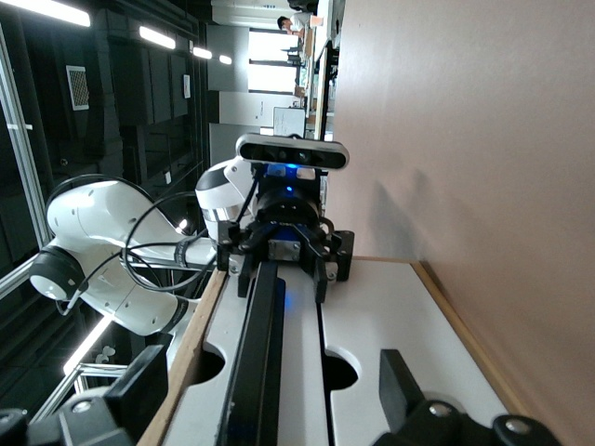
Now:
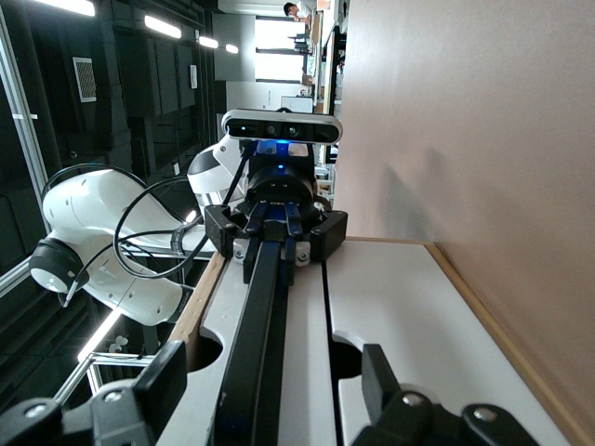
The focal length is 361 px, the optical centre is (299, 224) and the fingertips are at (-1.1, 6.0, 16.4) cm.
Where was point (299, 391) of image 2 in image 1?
[296, 402]
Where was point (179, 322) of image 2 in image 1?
[184, 337]
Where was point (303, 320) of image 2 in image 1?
[298, 335]
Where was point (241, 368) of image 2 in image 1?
[246, 380]
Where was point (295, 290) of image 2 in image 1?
[290, 307]
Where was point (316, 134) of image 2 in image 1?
[324, 160]
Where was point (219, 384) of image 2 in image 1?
[224, 395]
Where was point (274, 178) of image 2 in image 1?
[284, 200]
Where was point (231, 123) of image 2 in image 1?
[245, 147]
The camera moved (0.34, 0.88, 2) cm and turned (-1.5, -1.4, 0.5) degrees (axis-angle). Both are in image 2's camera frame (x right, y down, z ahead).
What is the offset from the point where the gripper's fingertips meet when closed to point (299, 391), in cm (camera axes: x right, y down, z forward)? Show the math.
Same point in image 1: (296, 402)
Lens distortion: small
Corrected for the turn = (296, 402) rotated by (1.5, 1.4, -0.5) degrees = (306, 390)
Shift in x = 306 − 299 = 7 px, too small to triangulate
Depth ≈ 17.5 cm
Right of the camera = (x − centre x) × depth ÷ focal length = (299 − 299) × 17.5 ÷ 361 = 0.0 cm
Down from the camera = (y − centre y) × depth ÷ focal length = (391 − 224) × 17.5 ÷ 361 = 8.1 cm
Offset = (right, down, depth) − fingertips = (0.0, 8.1, 17.5) − (-1.1, 6.0, 16.4) = (1.1, 2.1, 1.1) cm
Between the fingers? no
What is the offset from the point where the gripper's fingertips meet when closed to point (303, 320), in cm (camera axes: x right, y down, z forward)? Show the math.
Same point in image 1: (298, 335)
Lens distortion: small
Corrected for the turn = (298, 335) rotated by (1.5, 1.4, -0.5) degrees = (308, 325)
Shift in x = 308 − 303 = 5 px, too small to triangulate
Depth ≈ 22.7 cm
Right of the camera = (x − centre x) × depth ÷ focal length = (303 − 299) × 22.7 ÷ 361 = 0.3 cm
Down from the camera = (y − centre y) × depth ÷ focal length = (320 − 224) × 22.7 ÷ 361 = 6.0 cm
Offset = (right, down, depth) − fingertips = (0.3, 6.0, 22.7) − (-1.1, 6.0, 16.4) = (1.4, 0.0, 6.3) cm
Between the fingers? no
